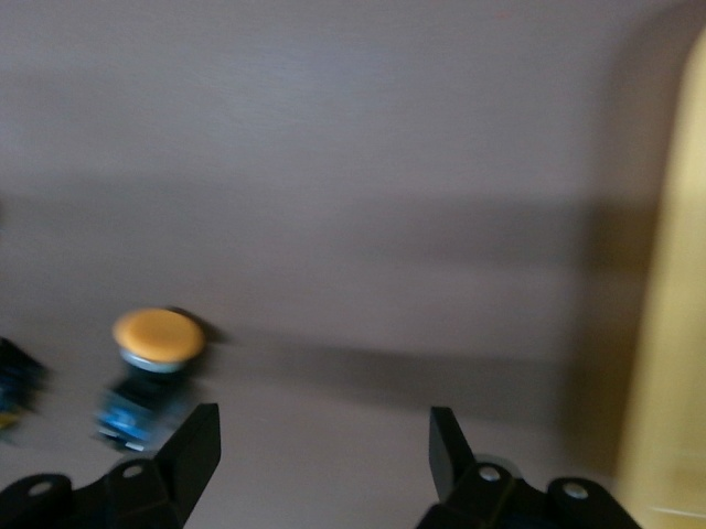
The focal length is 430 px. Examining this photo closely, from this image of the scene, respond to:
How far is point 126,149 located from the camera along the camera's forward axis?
0.227 m

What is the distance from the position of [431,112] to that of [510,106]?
3.4 centimetres

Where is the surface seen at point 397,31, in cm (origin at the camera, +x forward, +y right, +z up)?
(18.9, 1.9, 10.5)

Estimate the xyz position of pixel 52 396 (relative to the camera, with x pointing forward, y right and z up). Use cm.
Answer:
(28.1, -20.2, -8.7)

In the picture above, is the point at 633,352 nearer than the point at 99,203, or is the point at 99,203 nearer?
the point at 633,352

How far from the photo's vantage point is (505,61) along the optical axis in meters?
0.184

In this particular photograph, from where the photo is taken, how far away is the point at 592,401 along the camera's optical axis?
211 millimetres

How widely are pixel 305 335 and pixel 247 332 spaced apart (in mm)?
34

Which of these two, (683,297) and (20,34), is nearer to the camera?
(683,297)

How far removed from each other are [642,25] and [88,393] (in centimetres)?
35.5

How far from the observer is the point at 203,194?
0.740 ft

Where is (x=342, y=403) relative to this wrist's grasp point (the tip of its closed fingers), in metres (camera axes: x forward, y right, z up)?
(0.076, 0.003, -0.018)

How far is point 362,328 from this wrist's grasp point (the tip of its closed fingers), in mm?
70

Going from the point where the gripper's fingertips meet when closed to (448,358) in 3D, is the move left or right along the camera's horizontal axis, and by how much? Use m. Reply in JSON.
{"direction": "right", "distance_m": 0.059}

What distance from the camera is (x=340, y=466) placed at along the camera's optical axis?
25.1 centimetres

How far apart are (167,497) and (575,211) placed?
18.8cm

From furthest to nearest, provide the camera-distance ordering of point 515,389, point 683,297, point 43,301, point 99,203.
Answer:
point 43,301 > point 99,203 > point 515,389 > point 683,297

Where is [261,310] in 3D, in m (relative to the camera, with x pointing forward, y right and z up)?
(0.236, -0.052, -0.024)

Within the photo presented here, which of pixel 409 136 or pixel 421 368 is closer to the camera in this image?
pixel 409 136

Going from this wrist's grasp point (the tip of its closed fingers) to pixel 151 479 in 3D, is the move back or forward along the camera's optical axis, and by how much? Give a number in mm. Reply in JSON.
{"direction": "back", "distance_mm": 57}

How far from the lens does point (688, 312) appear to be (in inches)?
7.47

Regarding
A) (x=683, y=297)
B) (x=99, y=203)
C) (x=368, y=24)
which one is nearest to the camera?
(x=683, y=297)

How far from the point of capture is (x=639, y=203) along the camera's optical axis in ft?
0.607

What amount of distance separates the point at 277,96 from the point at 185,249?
9.7 centimetres

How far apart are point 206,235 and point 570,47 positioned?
0.636ft

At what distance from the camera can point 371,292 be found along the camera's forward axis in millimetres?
221

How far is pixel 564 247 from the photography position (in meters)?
0.197
